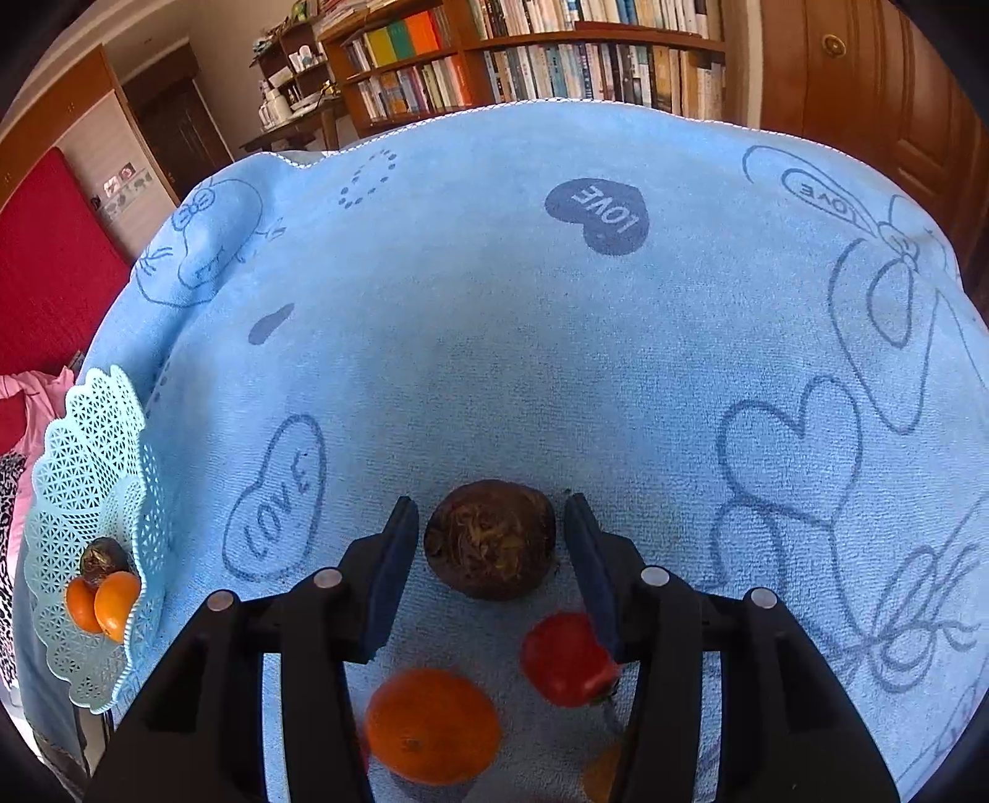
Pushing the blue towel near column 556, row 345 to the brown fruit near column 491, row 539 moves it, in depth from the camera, closer
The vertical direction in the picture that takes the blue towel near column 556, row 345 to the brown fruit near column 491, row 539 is down.
